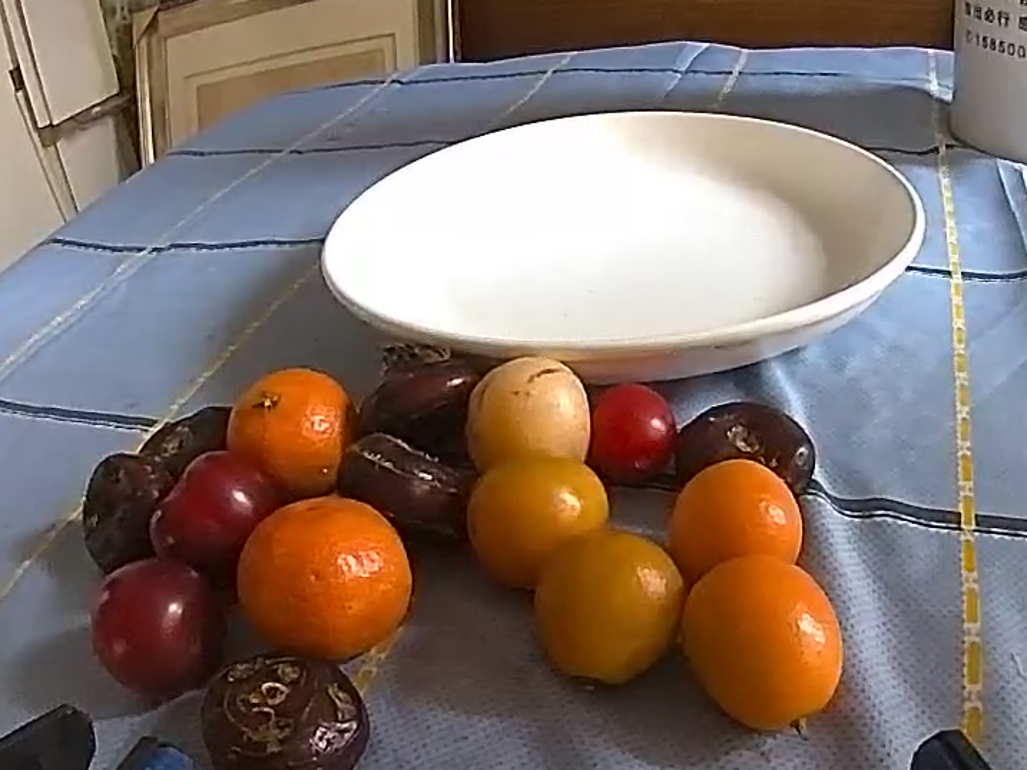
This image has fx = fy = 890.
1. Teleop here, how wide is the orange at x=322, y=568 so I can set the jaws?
About 4.5 cm.
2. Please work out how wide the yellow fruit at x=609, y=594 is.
About 3.5 cm.
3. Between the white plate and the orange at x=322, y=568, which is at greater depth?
The white plate.
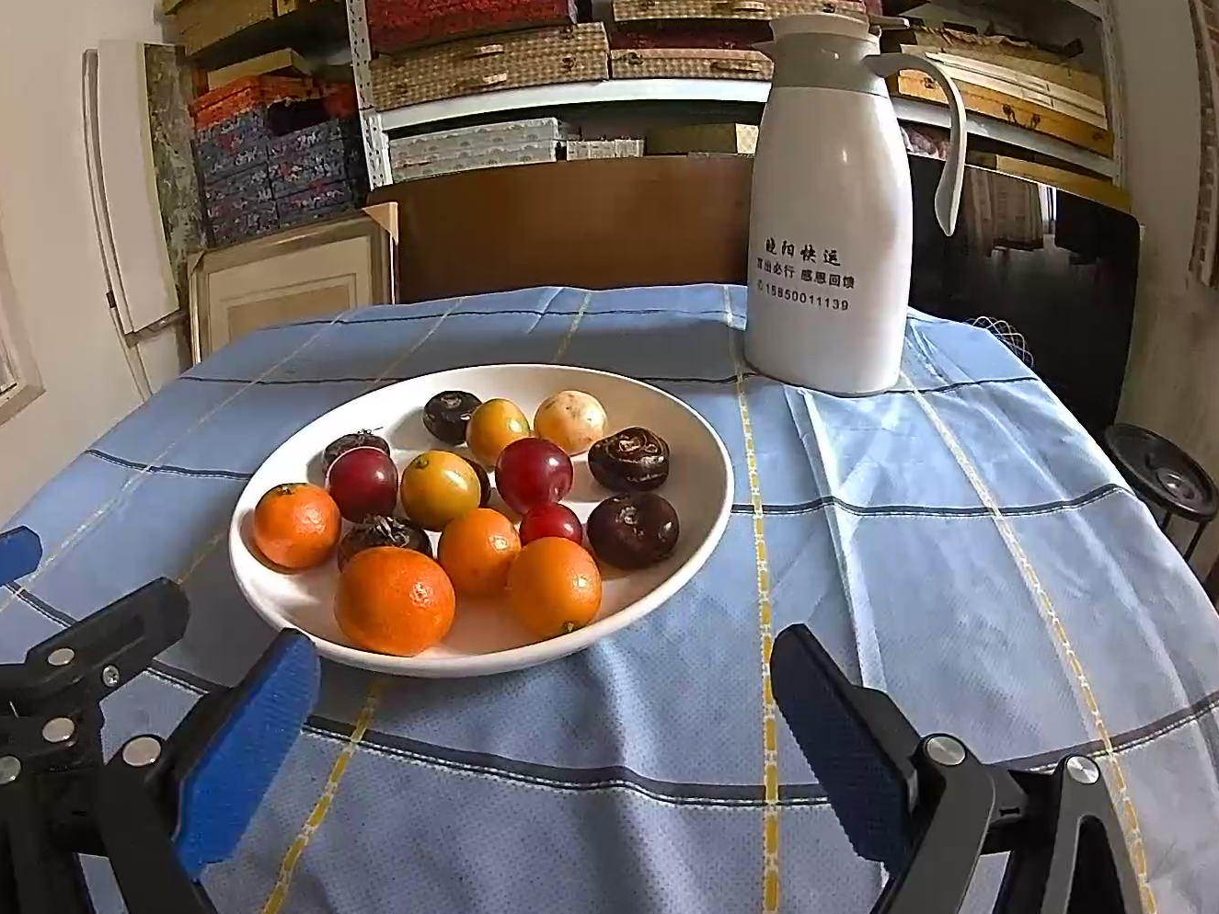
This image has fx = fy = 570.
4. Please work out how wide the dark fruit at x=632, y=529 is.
About 4.1 cm.
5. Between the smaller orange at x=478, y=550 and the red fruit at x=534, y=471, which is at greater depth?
The red fruit.
